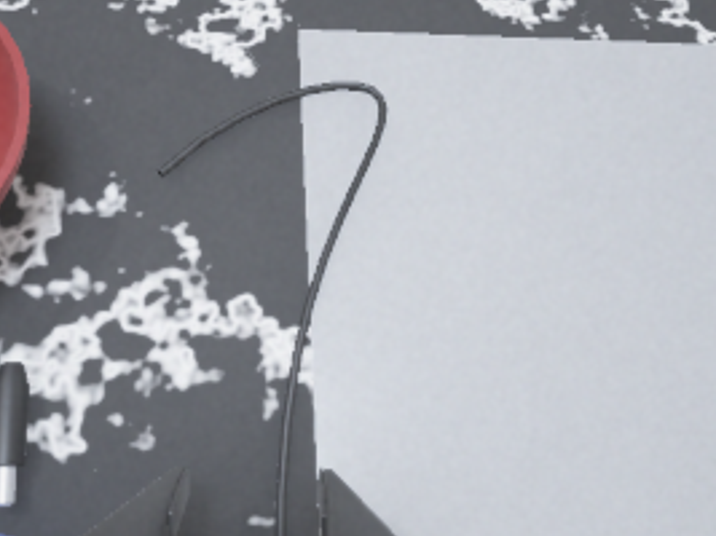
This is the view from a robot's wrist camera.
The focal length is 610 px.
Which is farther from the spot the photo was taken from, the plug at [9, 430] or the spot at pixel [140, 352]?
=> the spot at pixel [140, 352]
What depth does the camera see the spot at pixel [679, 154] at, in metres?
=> 0.256 metres
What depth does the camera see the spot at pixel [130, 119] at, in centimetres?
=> 22.0 centimetres
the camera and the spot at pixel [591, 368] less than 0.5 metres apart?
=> yes
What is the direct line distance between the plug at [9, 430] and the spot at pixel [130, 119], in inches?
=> 4.6 inches
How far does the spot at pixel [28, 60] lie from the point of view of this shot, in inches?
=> 8.8 inches
